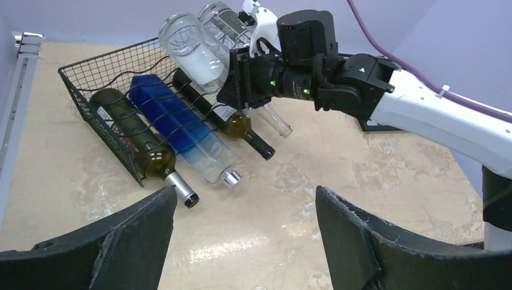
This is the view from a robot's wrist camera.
Input: The wine bottle at (232, 122), left or right of the fingertips, and how much? [inches] Answer in a sentence.
Output: With respect to the gripper tips, the lateral displacement of the wine bottle at (232, 122) is 2.0 inches to the left.
Input: The wine bottle at (232, 122) — how far ahead of the fingertips along the approach axis? [inches] Answer in a sentence.
Output: In the pointing direction, the distance still to close between the jaws and the wine bottle at (232, 122) is 13.0 inches.
